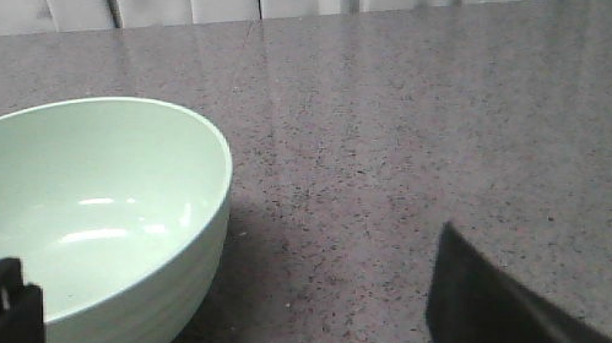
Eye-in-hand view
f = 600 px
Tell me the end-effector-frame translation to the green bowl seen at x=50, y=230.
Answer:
left: 11.5 centimeters, down: 13.0 centimeters, forward: 24.9 centimeters
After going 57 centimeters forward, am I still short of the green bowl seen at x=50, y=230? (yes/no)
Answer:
no
